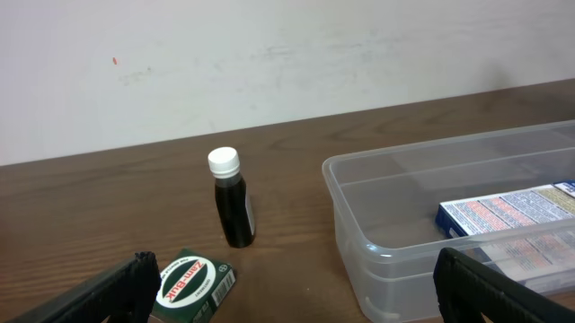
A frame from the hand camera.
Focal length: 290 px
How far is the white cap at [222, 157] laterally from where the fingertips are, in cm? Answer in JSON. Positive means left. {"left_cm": 6.8}
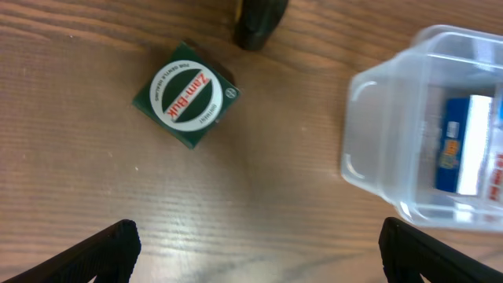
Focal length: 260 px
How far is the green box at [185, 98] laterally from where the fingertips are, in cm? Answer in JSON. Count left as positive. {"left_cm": 5.3}
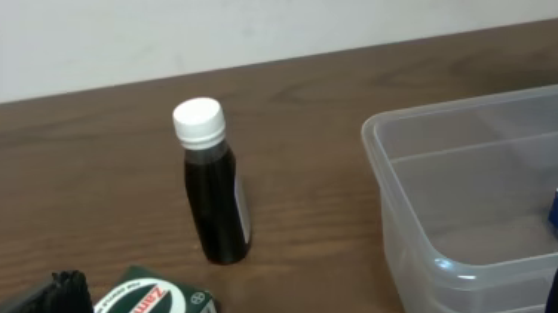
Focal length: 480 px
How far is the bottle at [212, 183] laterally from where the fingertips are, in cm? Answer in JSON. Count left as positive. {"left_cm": 5.9}
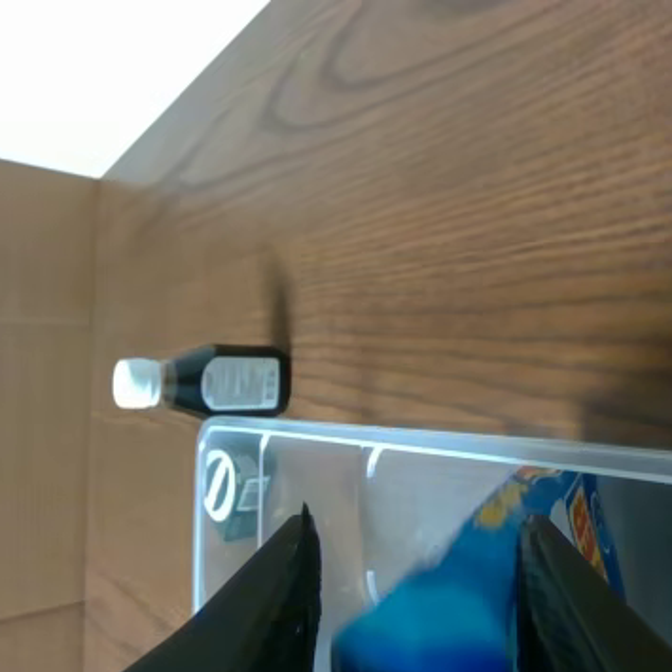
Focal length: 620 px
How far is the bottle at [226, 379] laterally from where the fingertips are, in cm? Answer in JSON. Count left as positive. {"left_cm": 12.7}
